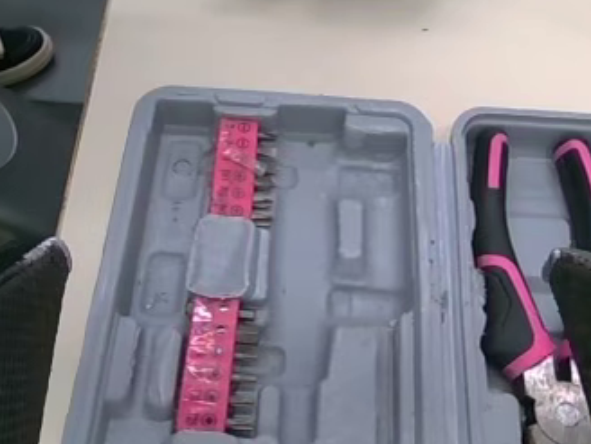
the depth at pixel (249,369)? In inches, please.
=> From the viewpoint of this photo, pixel (249,369) is 10 inches away.
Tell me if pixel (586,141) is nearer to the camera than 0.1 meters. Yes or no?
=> no
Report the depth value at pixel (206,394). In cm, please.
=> From where the picture was taken, pixel (206,394) is about 22 centimeters away.
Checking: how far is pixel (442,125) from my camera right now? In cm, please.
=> Pixel (442,125) sits 31 centimeters from the camera.
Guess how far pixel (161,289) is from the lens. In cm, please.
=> Looking through the camera, pixel (161,289) is about 26 centimeters away.
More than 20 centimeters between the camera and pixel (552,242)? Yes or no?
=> yes
